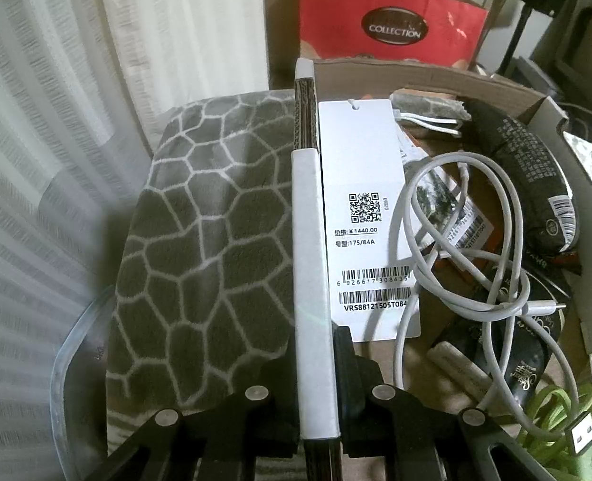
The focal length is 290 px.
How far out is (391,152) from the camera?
139mm

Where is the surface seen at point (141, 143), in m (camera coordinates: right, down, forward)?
(-0.157, -0.101, 0.256)

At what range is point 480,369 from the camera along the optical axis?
95mm

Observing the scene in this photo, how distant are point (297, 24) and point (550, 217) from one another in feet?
1.848

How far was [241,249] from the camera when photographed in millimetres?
154

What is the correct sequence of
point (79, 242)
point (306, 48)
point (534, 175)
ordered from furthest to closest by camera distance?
point (306, 48), point (79, 242), point (534, 175)

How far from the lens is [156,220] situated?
0.551 feet

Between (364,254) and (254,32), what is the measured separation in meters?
0.350

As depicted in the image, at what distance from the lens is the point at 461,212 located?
0.143 metres

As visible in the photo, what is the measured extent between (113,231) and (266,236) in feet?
0.846

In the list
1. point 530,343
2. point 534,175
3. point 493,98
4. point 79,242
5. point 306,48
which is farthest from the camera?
point 306,48

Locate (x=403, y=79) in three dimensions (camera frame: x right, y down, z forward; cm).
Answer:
(6.2, -9.8, 14.9)

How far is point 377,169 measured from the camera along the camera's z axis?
0.138 meters

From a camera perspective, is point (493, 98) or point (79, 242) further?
point (79, 242)

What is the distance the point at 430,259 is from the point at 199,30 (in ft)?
1.048

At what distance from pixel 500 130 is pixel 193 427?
0.201 meters

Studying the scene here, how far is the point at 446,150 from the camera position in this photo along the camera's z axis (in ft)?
0.533

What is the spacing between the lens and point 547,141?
0.140m

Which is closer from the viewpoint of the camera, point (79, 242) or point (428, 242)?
point (428, 242)

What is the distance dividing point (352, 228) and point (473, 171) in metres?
0.096

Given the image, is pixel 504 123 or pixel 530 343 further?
pixel 504 123

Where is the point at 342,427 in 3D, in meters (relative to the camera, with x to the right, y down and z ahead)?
(0.011, 0.048, 0.063)

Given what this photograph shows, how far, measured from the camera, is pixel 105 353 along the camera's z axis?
336mm
